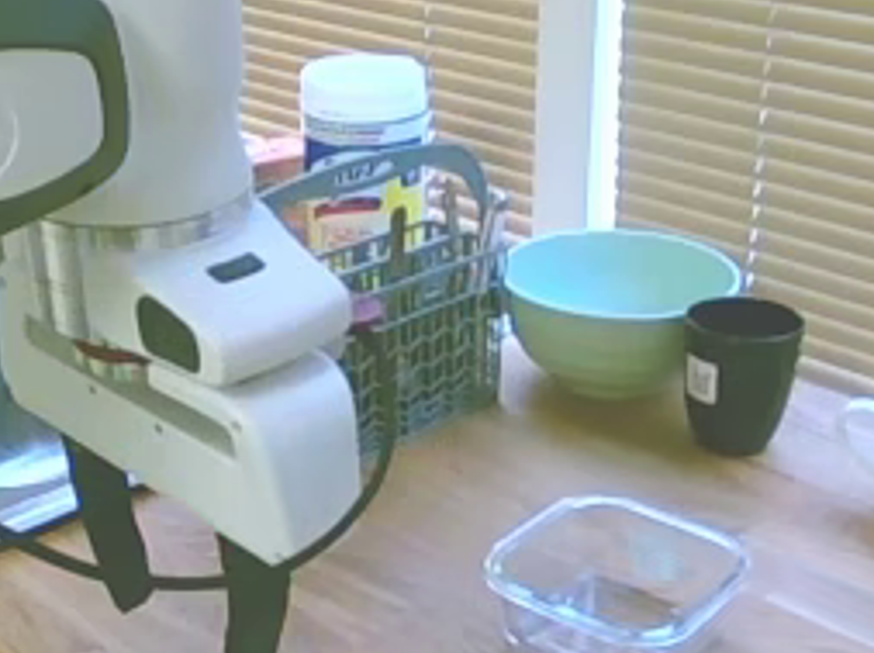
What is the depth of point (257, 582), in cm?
53.5
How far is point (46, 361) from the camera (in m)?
0.56
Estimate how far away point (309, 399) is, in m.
0.47
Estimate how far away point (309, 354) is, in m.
0.47
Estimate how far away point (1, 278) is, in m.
0.56
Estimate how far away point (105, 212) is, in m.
0.45
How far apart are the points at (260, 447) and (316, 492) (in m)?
0.03
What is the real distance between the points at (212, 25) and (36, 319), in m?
0.17
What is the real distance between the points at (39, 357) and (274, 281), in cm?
14.8
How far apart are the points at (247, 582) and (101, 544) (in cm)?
11.1
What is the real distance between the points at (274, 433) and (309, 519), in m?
0.04
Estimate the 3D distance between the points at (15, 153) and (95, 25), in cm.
4.4
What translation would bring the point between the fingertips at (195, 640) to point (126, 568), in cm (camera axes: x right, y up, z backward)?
-3.3, 3.3, -0.6
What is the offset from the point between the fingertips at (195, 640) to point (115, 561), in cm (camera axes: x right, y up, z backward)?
-3.6, 3.6, 0.0
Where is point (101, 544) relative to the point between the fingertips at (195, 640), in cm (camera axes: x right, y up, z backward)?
-4.3, 4.4, -0.1
